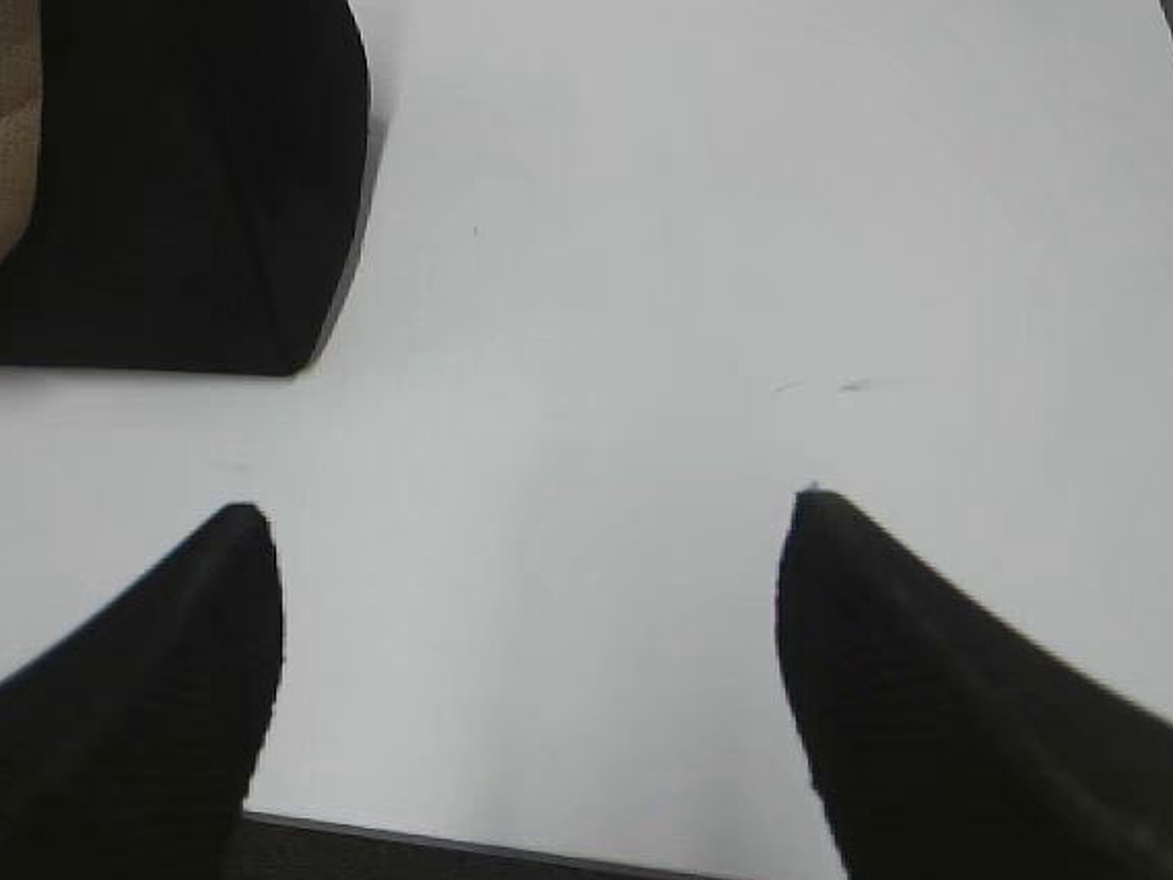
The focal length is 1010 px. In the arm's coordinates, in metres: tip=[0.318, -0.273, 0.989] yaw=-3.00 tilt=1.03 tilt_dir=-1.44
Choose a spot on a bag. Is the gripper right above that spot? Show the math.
Bag: pixel (198, 93)
Where the gripper would land: (521, 876)
Error right in the image ≈ -0.093 m
Error up in the image ≈ 0.190 m
Image right, in the arm's axes = (cos(yaw), sin(yaw)) = (cos(-3.00), sin(-3.00)) = (-0.990, -0.141)
Image up, in the arm's axes = (-sin(yaw), cos(yaw)) = (0.141, -0.990)
Move = error right × image right + error up × image up = -0.093 × (-0.990, -0.141) + 0.190 × (0.141, -0.990) = (0.119, -0.175) m
Target = tip + move = (0.318, -0.273) + (0.119, -0.175) = (0.437, -0.448) m
Distance to move = √(0.119² + (-0.175)²) = 0.212 m
Lined up (within 0.02 m)? 0.212 ≥ 0.02, so no
